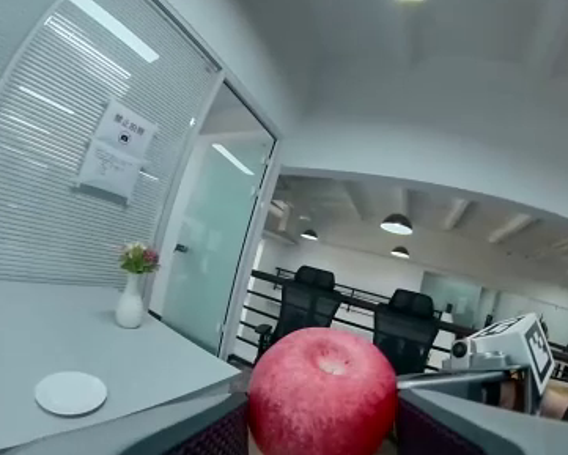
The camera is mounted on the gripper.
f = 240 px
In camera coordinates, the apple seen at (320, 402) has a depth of 7 centimetres.
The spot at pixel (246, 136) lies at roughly 231 centimetres from the camera.
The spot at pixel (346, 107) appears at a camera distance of 255 centimetres.
